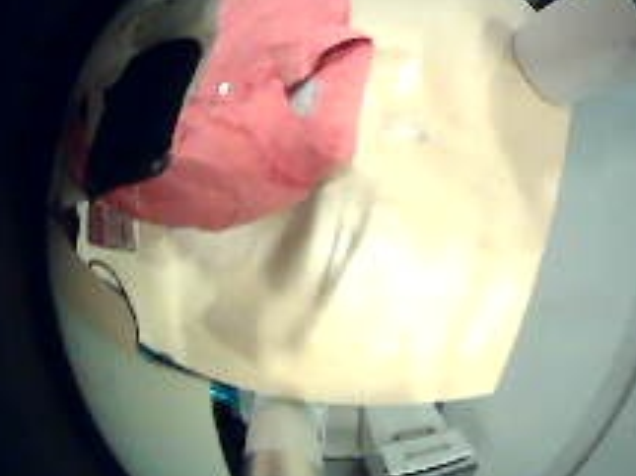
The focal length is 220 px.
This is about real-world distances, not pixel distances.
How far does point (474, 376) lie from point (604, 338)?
1.663 feet

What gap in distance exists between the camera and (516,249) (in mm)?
227

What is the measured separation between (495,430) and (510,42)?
126.8 centimetres

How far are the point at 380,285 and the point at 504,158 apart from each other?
24.0cm

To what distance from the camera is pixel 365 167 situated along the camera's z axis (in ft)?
0.758

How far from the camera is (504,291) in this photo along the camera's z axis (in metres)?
0.236

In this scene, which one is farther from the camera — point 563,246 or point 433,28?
point 563,246

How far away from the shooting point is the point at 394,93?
217 millimetres

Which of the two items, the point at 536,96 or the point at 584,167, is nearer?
the point at 536,96

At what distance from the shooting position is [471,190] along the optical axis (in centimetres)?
22.3

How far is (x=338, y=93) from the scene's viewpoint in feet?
0.691

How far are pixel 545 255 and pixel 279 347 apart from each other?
0.819 metres

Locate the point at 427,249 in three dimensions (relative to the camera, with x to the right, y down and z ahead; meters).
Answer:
(0.123, 0.015, 0.237)

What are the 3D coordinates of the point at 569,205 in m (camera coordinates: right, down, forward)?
(0.785, -0.111, 0.390)

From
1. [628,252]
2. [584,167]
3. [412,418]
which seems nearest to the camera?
[628,252]

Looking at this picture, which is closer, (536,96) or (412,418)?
(536,96)

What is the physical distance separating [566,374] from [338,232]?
81.3 cm

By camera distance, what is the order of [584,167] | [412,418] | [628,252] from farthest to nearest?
1. [412,418]
2. [584,167]
3. [628,252]

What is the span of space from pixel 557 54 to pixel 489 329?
0.425 meters

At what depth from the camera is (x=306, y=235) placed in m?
0.246

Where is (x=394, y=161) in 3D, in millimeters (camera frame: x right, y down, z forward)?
(77, -85, 227)

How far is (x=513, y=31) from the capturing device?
17.6 centimetres

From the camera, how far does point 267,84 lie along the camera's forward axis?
7.83 inches
